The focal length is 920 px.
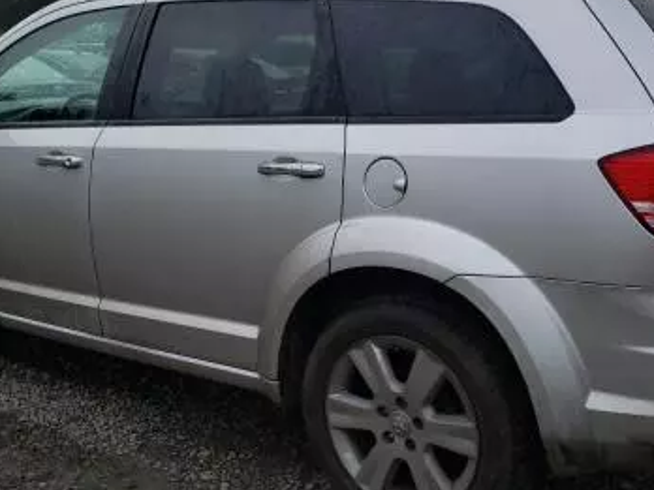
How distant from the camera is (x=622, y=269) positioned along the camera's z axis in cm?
236

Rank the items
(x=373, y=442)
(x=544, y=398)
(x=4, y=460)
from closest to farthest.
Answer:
1. (x=544, y=398)
2. (x=373, y=442)
3. (x=4, y=460)

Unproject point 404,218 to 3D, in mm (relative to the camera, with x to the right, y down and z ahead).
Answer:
(227, -77, 2678)

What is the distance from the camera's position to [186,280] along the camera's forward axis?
3.27 m

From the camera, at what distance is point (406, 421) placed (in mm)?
2791

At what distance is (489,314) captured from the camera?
2540 mm

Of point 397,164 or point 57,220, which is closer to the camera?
point 397,164

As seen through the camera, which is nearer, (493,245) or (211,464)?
(493,245)

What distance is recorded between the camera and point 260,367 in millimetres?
3138

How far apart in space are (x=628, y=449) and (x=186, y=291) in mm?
1586

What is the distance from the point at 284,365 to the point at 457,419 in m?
0.68

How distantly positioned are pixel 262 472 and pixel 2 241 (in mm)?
1512

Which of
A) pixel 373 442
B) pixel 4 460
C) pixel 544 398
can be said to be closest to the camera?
pixel 544 398

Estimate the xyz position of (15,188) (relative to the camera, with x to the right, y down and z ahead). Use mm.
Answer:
(-1279, -232, 3832)

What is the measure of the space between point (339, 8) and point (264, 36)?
32 centimetres

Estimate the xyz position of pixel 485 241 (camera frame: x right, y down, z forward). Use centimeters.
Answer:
(44, -1, 254)

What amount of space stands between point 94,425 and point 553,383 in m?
2.10

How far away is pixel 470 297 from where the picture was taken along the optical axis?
2562mm

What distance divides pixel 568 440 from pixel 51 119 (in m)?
2.42

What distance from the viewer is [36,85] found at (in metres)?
3.94

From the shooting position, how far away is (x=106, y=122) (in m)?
3.54

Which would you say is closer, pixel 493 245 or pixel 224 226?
pixel 493 245

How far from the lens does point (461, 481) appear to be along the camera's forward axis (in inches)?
107
